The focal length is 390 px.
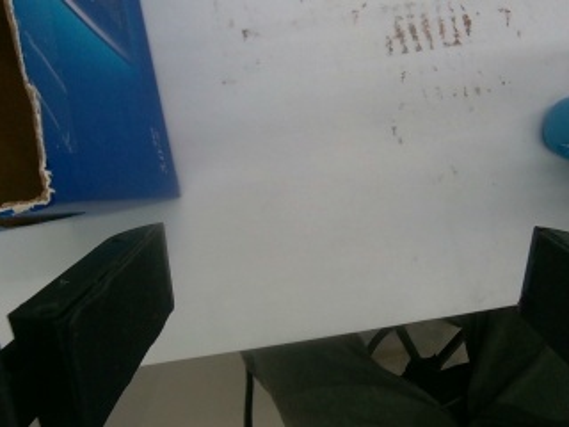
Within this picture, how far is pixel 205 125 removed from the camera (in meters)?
0.317

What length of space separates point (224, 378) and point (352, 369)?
2.203 feet

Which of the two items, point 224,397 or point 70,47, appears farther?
point 224,397

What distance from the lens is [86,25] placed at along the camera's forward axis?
0.211m

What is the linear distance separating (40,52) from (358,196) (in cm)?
22.8

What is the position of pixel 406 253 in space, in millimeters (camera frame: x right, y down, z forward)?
(103, 34, 319)

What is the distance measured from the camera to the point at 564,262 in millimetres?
77

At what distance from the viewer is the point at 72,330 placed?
0.204 ft

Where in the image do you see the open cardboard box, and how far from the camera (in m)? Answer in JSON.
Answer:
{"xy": [45, 107], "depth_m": 0.163}

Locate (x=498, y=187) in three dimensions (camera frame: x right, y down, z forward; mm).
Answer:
(179, -22, 312)

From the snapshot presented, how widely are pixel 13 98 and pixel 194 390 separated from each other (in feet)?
3.114

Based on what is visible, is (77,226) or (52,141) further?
(77,226)

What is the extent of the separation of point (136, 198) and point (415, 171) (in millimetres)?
213

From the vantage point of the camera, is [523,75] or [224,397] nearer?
[523,75]

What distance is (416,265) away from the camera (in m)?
0.319

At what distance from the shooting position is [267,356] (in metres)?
0.476

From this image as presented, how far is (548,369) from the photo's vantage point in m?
0.422

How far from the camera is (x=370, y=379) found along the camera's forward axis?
476 mm
